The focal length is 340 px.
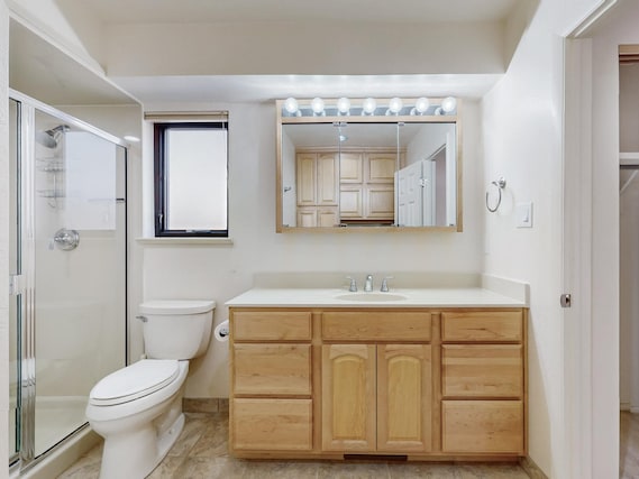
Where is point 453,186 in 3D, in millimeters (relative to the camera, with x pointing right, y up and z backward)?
(828, 327, -2116)

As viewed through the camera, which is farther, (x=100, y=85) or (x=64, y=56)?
(x=100, y=85)

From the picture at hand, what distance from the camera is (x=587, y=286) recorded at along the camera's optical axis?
4.49 ft

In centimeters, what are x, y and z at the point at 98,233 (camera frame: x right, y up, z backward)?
(-138, 3, -210)

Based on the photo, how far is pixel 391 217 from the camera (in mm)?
2130

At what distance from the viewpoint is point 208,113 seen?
2.22 metres

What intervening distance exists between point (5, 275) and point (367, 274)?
5.71 ft

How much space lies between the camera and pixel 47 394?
1.77 meters

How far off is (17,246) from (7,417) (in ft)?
2.50

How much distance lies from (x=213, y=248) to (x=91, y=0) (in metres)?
1.43

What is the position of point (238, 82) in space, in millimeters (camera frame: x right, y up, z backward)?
(-458, 889, -1913)

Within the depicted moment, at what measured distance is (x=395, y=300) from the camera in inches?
76.2

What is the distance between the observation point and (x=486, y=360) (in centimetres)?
164

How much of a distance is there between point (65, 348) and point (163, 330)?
533 millimetres

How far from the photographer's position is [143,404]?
1560 millimetres

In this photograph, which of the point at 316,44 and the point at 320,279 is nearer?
the point at 316,44

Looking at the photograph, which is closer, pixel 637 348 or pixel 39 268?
pixel 39 268

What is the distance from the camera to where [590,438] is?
1.37m

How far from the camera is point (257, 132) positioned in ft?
7.26

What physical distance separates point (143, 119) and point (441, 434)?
8.36ft

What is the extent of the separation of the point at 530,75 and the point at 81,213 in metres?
2.51
